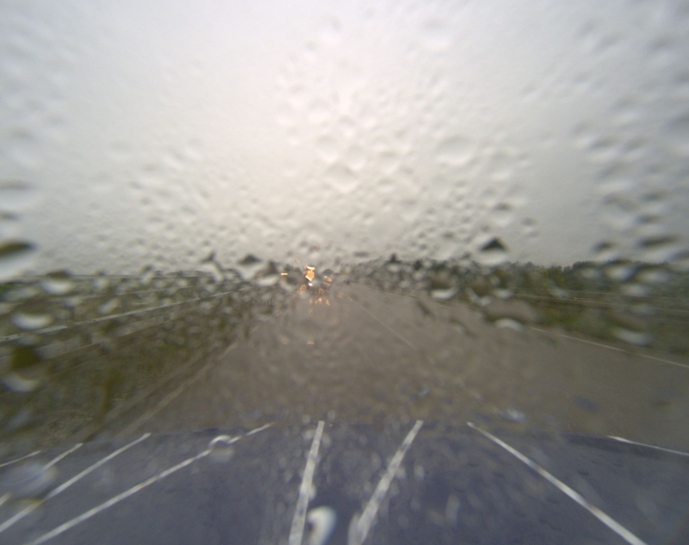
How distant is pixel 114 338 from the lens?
4016mm

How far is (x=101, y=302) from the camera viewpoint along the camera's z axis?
310 inches

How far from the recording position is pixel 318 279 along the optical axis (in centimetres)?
2443

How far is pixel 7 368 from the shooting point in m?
2.55

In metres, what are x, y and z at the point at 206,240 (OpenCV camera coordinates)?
(-6.58, -1.51, 13.36)

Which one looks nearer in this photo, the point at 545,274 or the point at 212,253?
the point at 212,253

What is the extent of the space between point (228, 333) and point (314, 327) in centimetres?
260

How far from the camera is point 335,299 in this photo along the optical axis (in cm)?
1816

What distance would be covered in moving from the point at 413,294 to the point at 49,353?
19.7 metres

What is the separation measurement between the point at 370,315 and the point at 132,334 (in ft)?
27.0

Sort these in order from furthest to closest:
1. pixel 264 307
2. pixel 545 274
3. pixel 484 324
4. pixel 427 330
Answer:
1. pixel 545 274
2. pixel 264 307
3. pixel 484 324
4. pixel 427 330

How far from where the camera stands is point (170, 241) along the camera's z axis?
12.7m

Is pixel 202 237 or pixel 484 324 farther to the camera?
pixel 202 237

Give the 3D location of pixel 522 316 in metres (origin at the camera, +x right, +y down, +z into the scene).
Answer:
(5.46, 1.36, 9.46)

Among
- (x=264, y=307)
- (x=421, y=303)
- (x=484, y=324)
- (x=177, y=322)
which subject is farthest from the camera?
(x=421, y=303)

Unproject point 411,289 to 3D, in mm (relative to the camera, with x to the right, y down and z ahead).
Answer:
(4606, 1189, 20858)

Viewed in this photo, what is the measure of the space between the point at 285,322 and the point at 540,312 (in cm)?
799

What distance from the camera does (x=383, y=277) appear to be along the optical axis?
34.6 m

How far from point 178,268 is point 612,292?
54.5 feet

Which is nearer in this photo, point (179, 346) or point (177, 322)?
point (179, 346)

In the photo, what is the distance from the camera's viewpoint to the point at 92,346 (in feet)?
11.8

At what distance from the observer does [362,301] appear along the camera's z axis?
17.1m

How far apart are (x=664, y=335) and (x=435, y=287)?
35.7 ft
